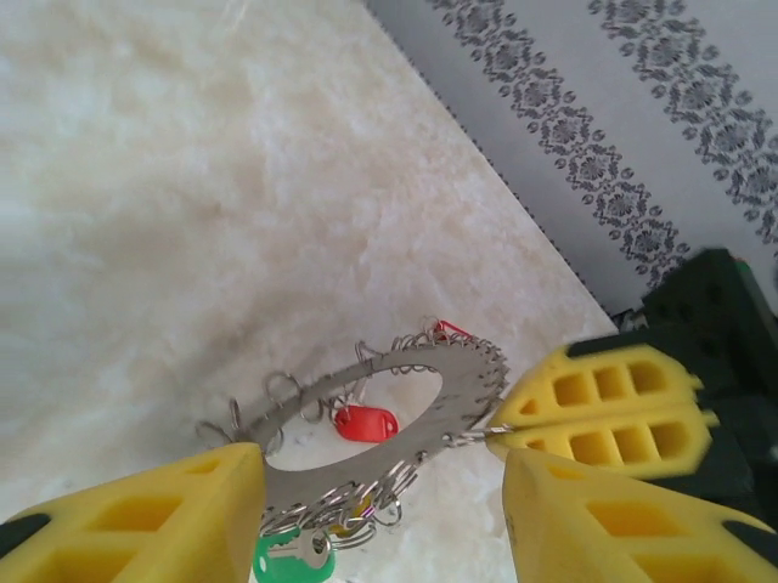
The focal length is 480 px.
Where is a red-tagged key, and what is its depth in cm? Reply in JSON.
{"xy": [358, 424], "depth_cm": 29.1}
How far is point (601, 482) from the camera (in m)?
0.07
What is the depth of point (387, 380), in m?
0.33
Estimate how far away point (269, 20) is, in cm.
44.3
